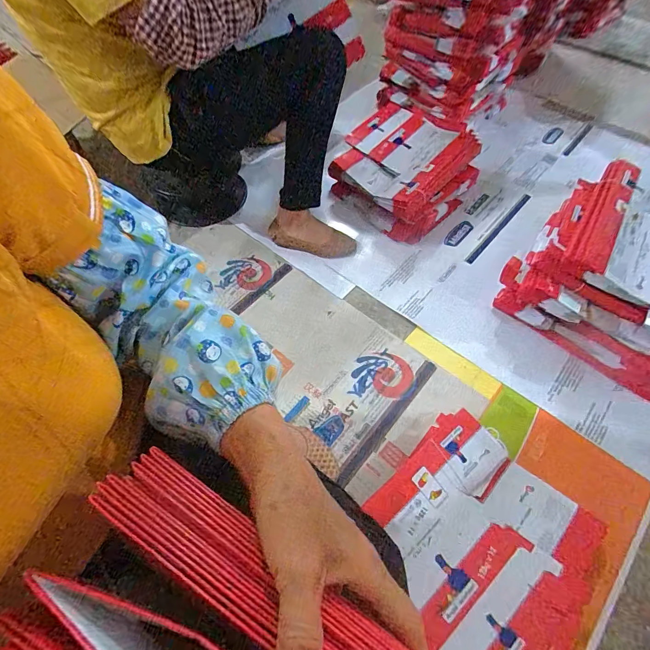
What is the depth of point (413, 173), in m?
0.950
